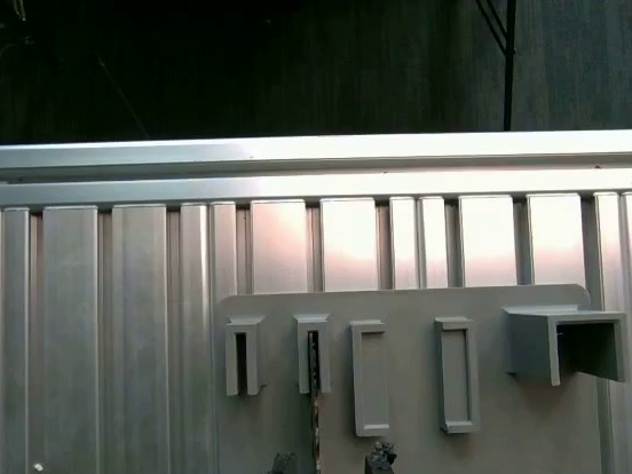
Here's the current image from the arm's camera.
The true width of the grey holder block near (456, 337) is 2.0 centimeters.
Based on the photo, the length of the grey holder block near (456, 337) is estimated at 5.9 centimeters.
